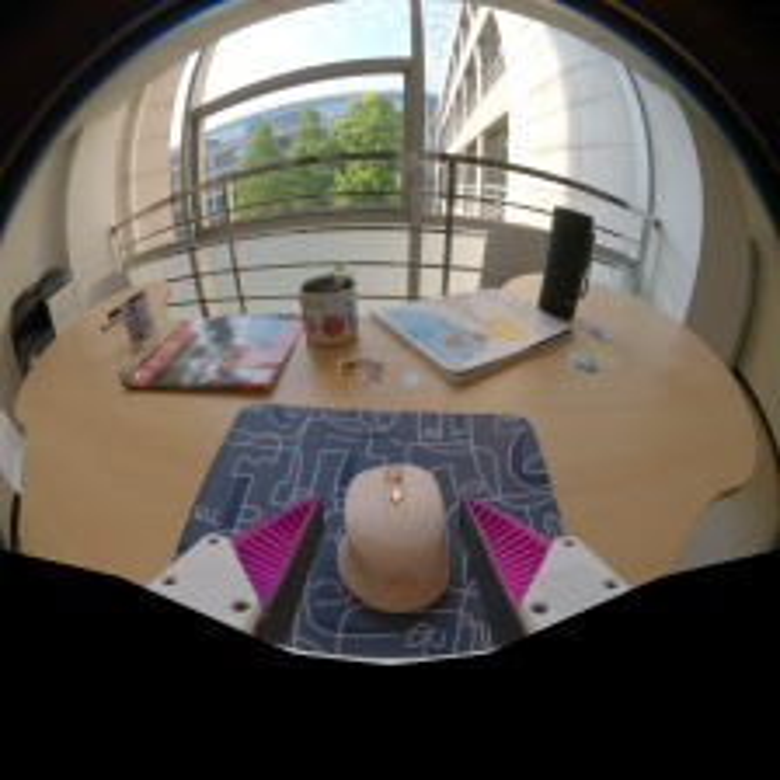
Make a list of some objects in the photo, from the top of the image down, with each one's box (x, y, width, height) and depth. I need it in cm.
1. black cylindrical speaker: [536, 205, 59, 115]; 41.6 cm
2. white chair: [481, 223, 69, 66]; 112.6 cm
3. pen cup: [299, 275, 60, 80]; 35.1 cm
4. white book: [373, 289, 202, 94]; 42.4 cm
5. red magazine: [122, 313, 181, 77]; 39.6 cm
6. small sticker: [592, 345, 28, 21]; 41.5 cm
7. small sticker: [571, 352, 28, 21]; 39.3 cm
8. small sticker: [338, 359, 49, 24]; 36.5 cm
9. small sticker: [400, 369, 25, 21]; 35.4 cm
10. dark blue mouse pad: [178, 404, 386, 258]; 25.5 cm

